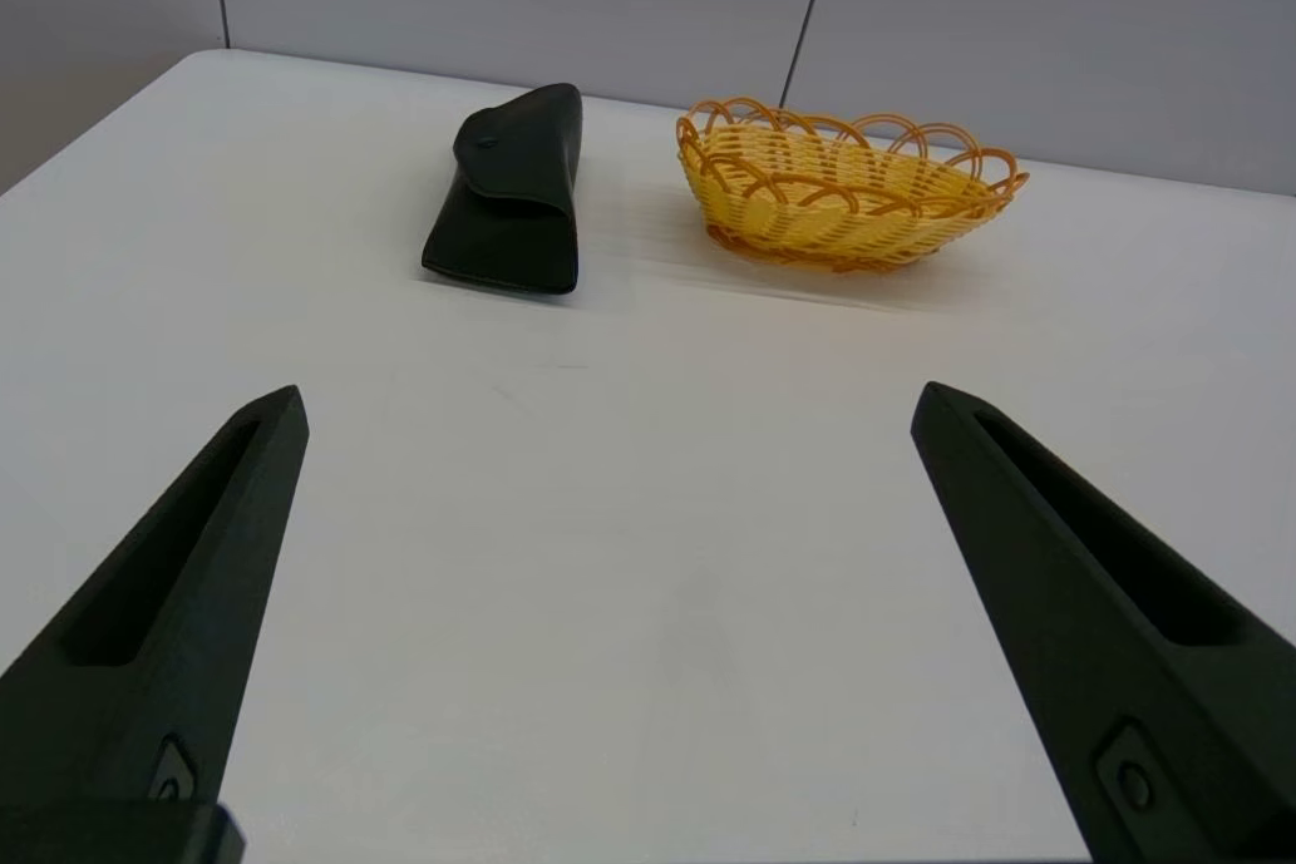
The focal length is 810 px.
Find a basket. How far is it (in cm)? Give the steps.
Location: (796, 223)
Endpoints: (685, 172), (1003, 208)
Size in pixels = √((1003 − 685)² + (208 − 172)²) = 320 px
True size ≈ 16.0 cm
Depth = focal length × true size / size in pixels = 810 × 16.0 / 320 = 40.5 cm
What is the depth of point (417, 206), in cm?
42.7
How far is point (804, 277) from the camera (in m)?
0.415
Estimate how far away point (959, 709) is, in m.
0.229
